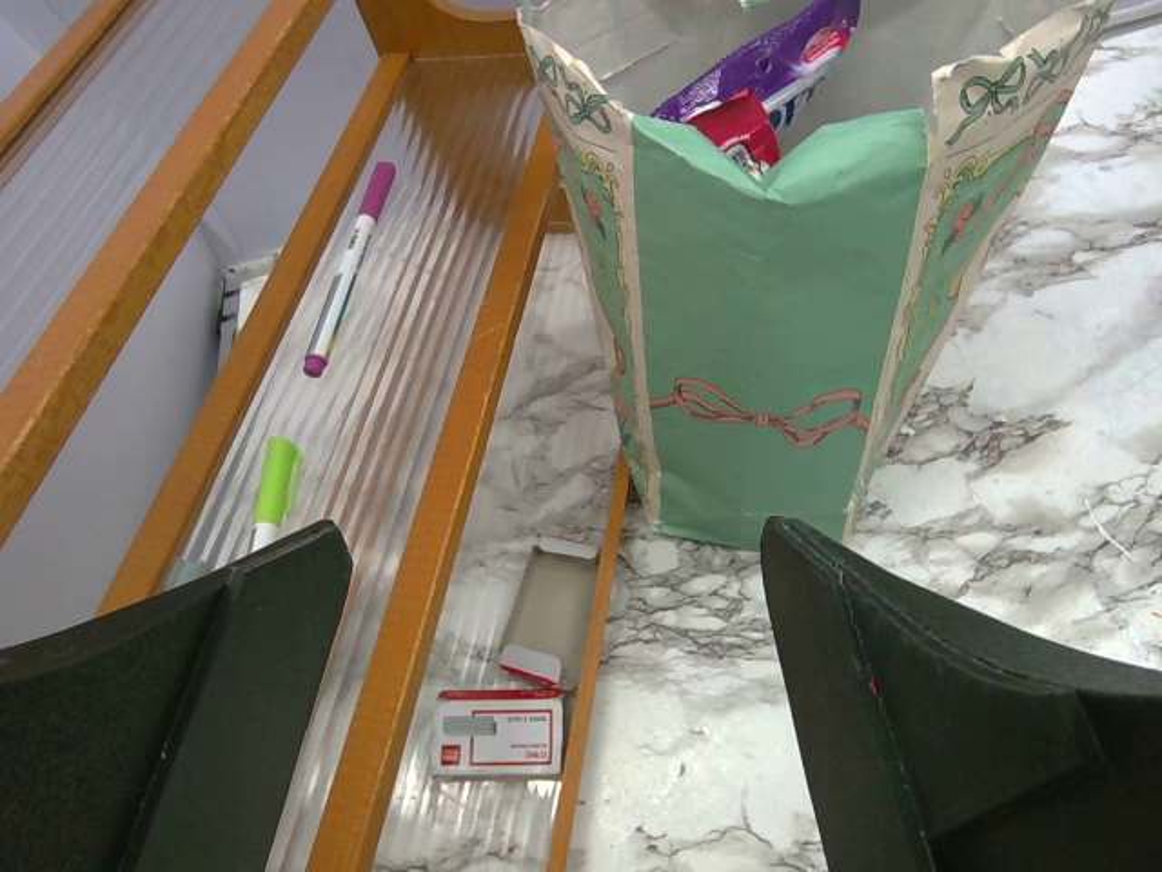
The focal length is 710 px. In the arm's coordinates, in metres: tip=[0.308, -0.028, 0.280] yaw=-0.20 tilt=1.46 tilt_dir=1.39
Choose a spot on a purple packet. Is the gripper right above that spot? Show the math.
Purple packet: at (763, 64)
Spot straight below the gripper: (663, 756)
Error right in the picture: about 0.079 m
Error up in the picture: about 0.238 m
Picture right, in the arm's axes = (cos(yaw), sin(yaw)) = (cos(-0.20), sin(-0.20)) = (0.980, -0.199)
Picture up, in the arm's axes = (-sin(yaw), cos(yaw)) = (0.199, 0.980)
Move = error right * picture right + error up * picture up = 0.079 * (0.980, -0.199) + 0.238 * (0.199, 0.980) = (0.125, 0.218) m
Target = tip + move = (0.308, -0.028) + (0.125, 0.218) = (0.433, 0.190) m
Distance to move = sqrt(0.125^2 + 0.218^2) = 0.251 m
Lined up (within 0.02 m)? 0.251 >= 0.02, so no
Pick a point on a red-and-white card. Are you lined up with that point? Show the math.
Red-and-white card: at (494, 736)
Spot straight below the gripper: (663, 756)
Error right in the picture: about -0.085 m
Error up in the picture: about 0.009 m
Picture right, in the arm's axes = (cos(yaw), sin(yaw)) = (cos(-0.20), sin(-0.20)) = (0.980, -0.199)
Picture up, in the arm's axes = (-sin(yaw), cos(yaw)) = (0.199, 0.980)
Move = error right * picture right + error up * picture up = -0.085 * (0.980, -0.199) + 0.009 * (0.199, 0.980) = (-0.082, 0.026) m
Target = tip + move = (0.308, -0.028) + (-0.082, 0.026) = (0.226, -0.002) m
Distance to move = sqrt((-0.082)^2 + 0.026^2) = 0.086 m
Lined up (within 0.02 m)? 0.086 >= 0.02, so no
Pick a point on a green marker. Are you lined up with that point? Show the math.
Green marker: at (275, 491)
Spot straight below the gripper: (663, 756)
Error right in the picture: about -0.143 m
Error up in the picture: about 0.083 m
Picture right, in the arm's axes = (cos(yaw), sin(yaw)) = (cos(-0.20), sin(-0.20)) = (0.980, -0.199)
Picture up, in the arm's axes = (-sin(yaw), cos(yaw)) = (0.199, 0.980)
Move = error right * picture right + error up * picture up = -0.143 * (0.980, -0.199) + 0.083 * (0.199, 0.980) = (-0.124, 0.110) m
Target = tip + move = (0.308, -0.028) + (-0.124, 0.110) = (0.184, 0.082) m
Distance to move = sqrt((-0.124)^2 + 0.110^2) = 0.166 m
Lined up (within 0.02 m)? 0.166 >= 0.02, so no
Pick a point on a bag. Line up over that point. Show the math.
Bag: at (772, 327)
Spot straight below the gripper: (663, 756)
Error right in the picture: about 0.066 m
Error up in the picture: about 0.122 m
Picture right, in the arm's axes = (cos(yaw), sin(yaw)) = (cos(-0.20), sin(-0.20)) = (0.980, -0.199)
Picture up, in the arm's axes = (-sin(yaw), cos(yaw)) = (0.199, 0.980)
Move = error right * picture right + error up * picture up = 0.066 * (0.980, -0.199) + 0.122 * (0.199, 0.980) = (0.089, 0.106) m
Target = tip + move = (0.308, -0.028) + (0.089, 0.106) = (0.397, 0.078) m
Distance to move = sqrt(0.089^2 + 0.106^2) = 0.138 m
Already lined up (within 0.02 m)? 0.138 >= 0.02, so no
